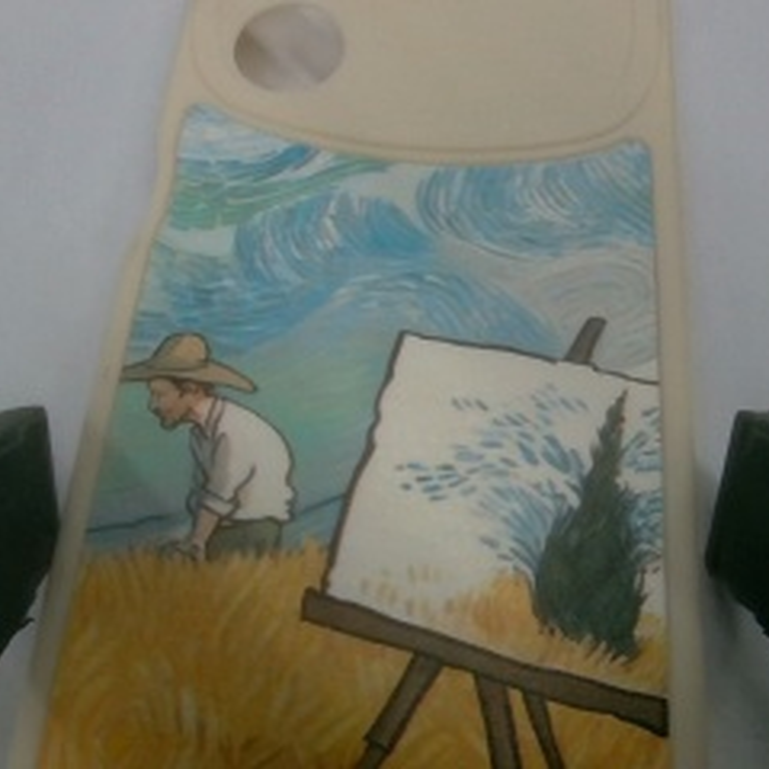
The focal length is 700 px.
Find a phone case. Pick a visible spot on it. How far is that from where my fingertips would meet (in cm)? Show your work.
Where the fingertips would meet: at (371, 425), depth ≈ 11.2 cm
Phone case: at (376, 565), depth ≈ 9.0 cm
Ahead = object depth − fingertip depth = 9.0 − 11.2 = -2.2 cm
Right of the fingertips ≈ -0.1 cm
Down from the fingertips ≈ 1.7 cm
Straight-line distance = √(ahead² + right² + down²) = √((-2.2)² + (-0.1)² + 1.7²) = 2.8 cm
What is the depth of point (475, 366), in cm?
10.0
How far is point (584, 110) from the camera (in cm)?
11.8
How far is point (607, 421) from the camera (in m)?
0.10
